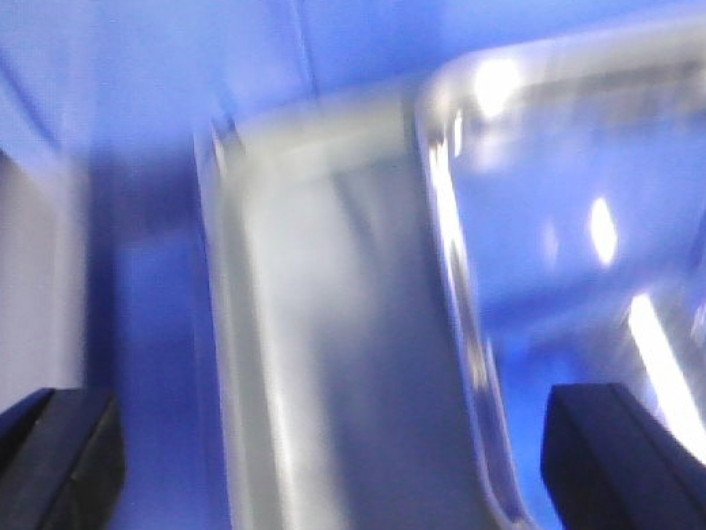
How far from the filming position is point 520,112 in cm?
27.6

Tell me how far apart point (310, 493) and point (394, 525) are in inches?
1.21

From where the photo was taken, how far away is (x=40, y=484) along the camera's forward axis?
0.300 feet

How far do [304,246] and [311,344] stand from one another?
45 millimetres

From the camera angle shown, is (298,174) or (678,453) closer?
(678,453)

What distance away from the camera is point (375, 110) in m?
0.304

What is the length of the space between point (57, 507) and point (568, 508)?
0.076m

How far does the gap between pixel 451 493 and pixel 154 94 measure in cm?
19.7

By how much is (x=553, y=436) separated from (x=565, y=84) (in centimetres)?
19.6

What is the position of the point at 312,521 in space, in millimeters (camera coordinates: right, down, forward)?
(-14, 88, 237)

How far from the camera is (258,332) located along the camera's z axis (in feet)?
0.885

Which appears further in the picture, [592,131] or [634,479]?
[592,131]

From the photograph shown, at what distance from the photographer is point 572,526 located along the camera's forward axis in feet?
0.355

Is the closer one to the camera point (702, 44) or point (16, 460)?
point (16, 460)

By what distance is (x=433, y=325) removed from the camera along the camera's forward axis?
26.7 cm

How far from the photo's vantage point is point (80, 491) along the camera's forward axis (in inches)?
3.85

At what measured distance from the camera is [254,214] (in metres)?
0.296

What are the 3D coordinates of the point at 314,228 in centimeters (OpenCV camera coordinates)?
(-1.7, -1.6, 29.2)

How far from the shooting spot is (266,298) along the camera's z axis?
0.278 m

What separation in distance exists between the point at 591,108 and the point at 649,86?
0.080ft

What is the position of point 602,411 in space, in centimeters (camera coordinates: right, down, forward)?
(3.8, 2.2, 10.6)
